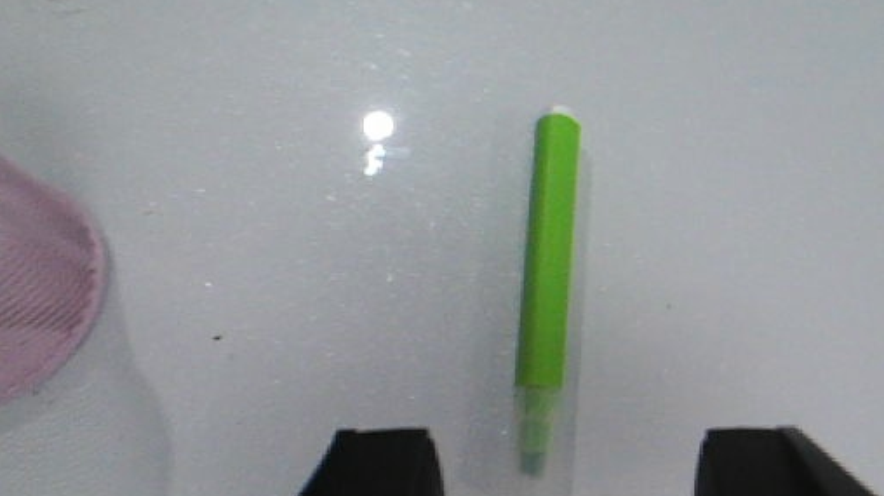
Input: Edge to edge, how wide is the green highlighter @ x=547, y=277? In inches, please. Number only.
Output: 0.6
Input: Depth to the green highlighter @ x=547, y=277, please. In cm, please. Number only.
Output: 27.9
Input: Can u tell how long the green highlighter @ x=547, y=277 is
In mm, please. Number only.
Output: 123
